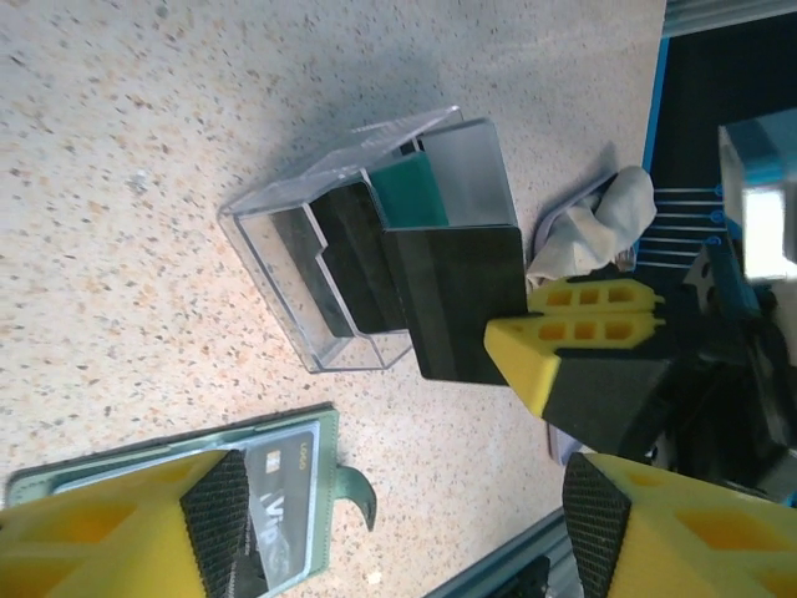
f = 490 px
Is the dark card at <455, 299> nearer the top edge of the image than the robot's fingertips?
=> Yes.
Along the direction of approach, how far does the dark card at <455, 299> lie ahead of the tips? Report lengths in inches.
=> 4.4 in ahead.
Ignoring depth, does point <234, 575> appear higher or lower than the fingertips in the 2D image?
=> Point <234, 575> is lower in the 2D image.
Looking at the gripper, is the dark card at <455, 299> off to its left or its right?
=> Right.
